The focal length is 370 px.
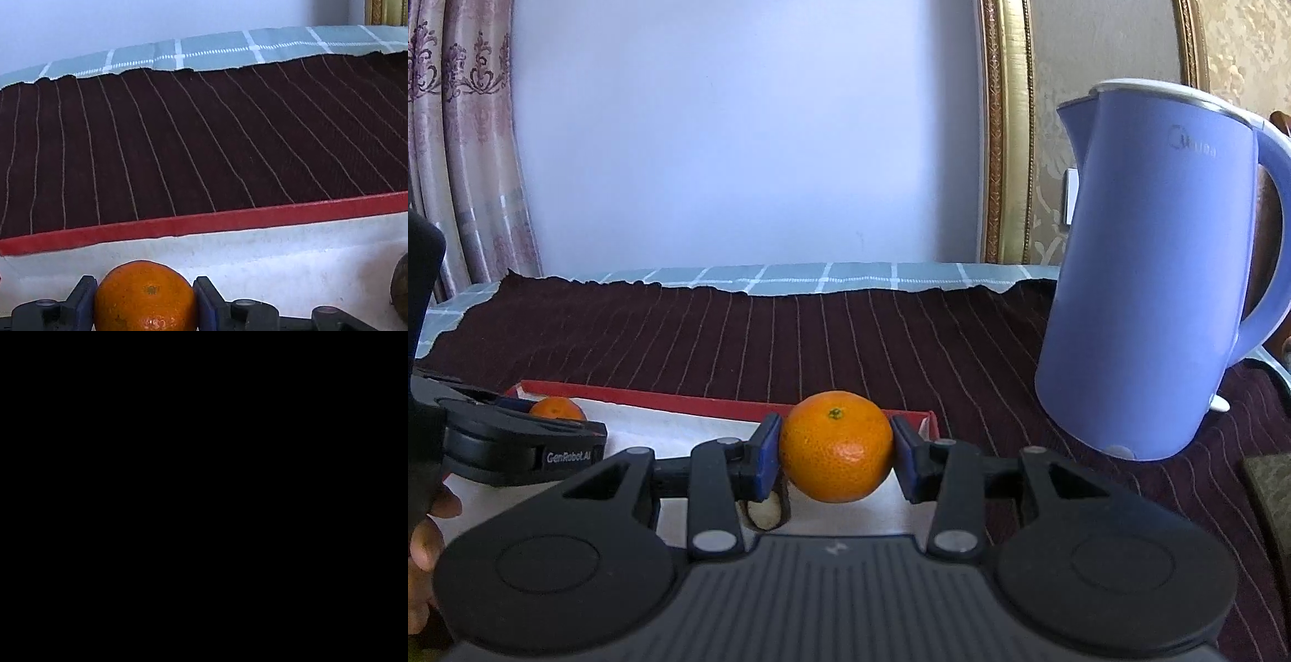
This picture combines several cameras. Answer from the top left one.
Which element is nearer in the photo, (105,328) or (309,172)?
(105,328)

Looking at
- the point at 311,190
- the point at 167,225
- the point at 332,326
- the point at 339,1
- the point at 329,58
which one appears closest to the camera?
the point at 332,326

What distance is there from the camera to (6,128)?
0.34 meters

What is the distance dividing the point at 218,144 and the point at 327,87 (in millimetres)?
136

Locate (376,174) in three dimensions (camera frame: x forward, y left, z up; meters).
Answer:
(0.250, -0.124, -0.004)

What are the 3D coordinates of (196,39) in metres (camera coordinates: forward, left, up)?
(0.478, 0.007, 0.167)

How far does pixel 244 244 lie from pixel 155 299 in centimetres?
8.3

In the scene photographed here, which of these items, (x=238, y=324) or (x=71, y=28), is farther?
(x=71, y=28)

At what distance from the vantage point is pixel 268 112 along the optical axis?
1.045 feet

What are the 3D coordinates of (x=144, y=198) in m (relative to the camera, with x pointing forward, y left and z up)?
(0.250, 0.040, -0.022)

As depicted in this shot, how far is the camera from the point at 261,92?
343 millimetres

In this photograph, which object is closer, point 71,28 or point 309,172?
point 309,172

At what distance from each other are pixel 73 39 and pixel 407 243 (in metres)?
0.72

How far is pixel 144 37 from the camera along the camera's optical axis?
0.73m

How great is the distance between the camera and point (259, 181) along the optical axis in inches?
10.03

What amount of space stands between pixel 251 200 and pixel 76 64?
330 millimetres

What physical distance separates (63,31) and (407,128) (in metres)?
0.68

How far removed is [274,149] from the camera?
0.28 metres

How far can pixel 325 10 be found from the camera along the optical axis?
26.46 inches

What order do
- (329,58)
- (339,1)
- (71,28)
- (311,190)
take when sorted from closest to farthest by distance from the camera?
(311,190) → (329,58) → (339,1) → (71,28)

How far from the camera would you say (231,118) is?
12.42 inches

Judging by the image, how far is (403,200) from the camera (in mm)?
189

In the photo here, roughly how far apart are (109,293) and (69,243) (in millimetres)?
72
